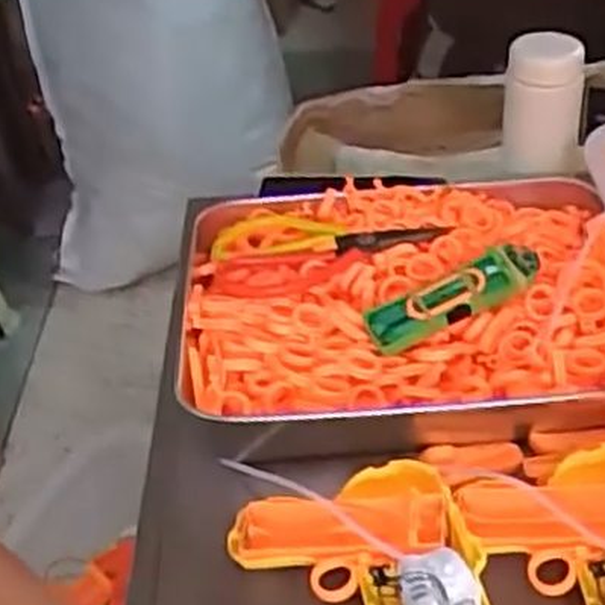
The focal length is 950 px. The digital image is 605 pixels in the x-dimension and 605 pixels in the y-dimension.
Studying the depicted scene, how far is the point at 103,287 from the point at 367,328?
1602 millimetres

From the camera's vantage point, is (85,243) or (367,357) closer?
(367,357)

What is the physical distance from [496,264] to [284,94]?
1.55 meters

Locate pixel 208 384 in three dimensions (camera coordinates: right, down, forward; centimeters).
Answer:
(-5.6, 4.9, 56.9)

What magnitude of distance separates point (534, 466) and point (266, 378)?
172 mm

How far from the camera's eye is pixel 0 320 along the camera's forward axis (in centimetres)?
202.8

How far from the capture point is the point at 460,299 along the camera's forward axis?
1.955ft

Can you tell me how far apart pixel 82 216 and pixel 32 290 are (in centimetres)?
19.7

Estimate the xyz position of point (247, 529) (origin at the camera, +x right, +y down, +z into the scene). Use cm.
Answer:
(-3.0, 12.5, 51.8)

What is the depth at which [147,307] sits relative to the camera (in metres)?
2.05

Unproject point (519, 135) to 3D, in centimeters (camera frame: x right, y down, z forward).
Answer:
(18.3, -14.1, 79.4)

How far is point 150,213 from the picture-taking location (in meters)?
2.06

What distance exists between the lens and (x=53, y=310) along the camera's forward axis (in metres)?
2.05

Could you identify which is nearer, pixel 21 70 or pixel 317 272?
pixel 317 272

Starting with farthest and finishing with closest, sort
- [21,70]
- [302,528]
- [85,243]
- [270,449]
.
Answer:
[21,70] > [85,243] > [270,449] > [302,528]

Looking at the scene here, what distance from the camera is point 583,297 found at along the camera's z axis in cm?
60.9

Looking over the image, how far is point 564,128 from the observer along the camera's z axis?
2.516 feet

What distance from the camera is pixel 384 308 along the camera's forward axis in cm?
60.4

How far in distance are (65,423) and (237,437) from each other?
4.403 feet

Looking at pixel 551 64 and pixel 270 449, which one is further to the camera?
pixel 551 64

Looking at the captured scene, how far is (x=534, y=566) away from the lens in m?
0.48

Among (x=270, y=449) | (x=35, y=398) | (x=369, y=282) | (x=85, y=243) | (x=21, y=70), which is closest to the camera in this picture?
(x=270, y=449)

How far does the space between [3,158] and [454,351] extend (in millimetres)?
1773
